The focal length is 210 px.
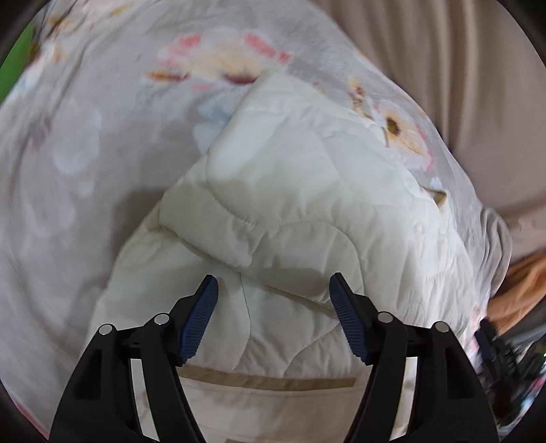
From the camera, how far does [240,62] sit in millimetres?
225

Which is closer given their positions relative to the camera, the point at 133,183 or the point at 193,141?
the point at 133,183

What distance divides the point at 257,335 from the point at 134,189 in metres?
0.14

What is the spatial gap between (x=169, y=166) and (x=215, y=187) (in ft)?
0.21

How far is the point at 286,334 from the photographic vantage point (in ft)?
0.43

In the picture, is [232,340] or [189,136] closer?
[232,340]

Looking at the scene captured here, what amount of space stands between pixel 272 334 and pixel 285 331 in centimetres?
1.0

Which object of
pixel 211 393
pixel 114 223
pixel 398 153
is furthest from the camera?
pixel 398 153

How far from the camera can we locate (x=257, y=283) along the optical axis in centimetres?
13.3

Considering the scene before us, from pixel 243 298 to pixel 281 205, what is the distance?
6.4cm

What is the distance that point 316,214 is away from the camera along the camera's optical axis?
0.13m

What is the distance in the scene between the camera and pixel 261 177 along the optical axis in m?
0.13

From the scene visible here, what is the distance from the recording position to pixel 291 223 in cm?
12.9

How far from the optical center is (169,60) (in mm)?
186

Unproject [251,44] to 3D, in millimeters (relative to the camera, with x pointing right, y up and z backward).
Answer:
(-33, 273, -236)

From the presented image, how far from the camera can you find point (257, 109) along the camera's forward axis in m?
0.14

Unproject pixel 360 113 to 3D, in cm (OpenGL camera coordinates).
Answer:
(14.4, 18.0, -29.3)

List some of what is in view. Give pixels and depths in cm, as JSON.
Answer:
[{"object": "tan pocket strip", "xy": [266, 378], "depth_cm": 11.7}]
